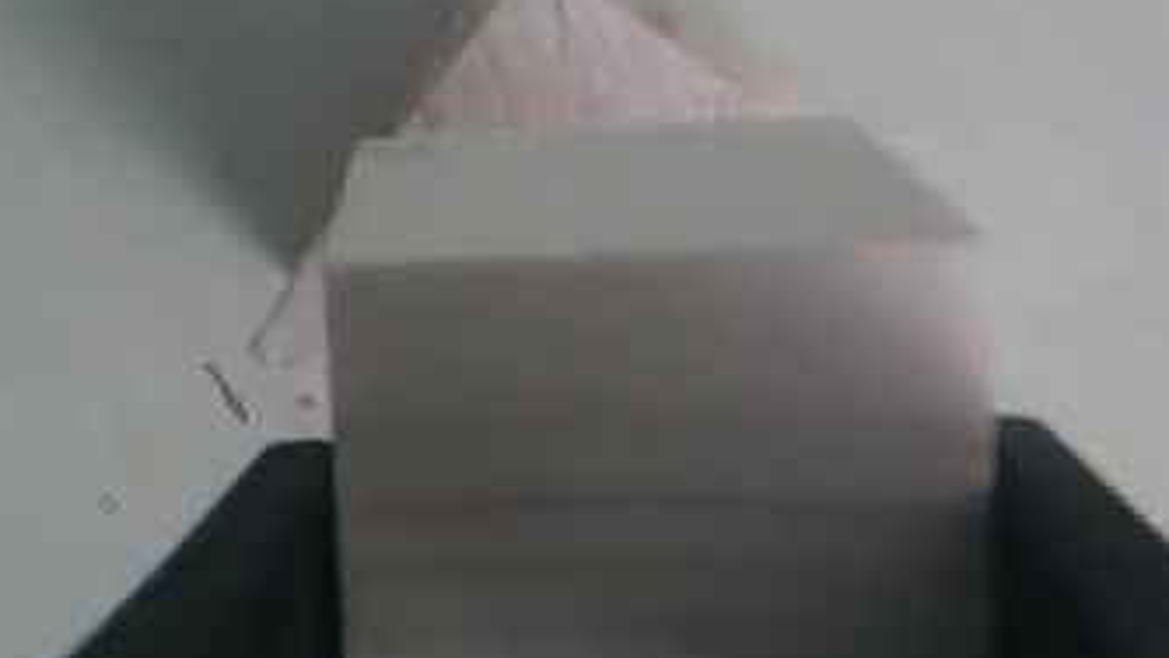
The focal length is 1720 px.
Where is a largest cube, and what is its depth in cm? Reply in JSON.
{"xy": [666, 369], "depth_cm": 10.4}
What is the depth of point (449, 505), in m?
0.10
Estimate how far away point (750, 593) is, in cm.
10.5
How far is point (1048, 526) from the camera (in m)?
0.10
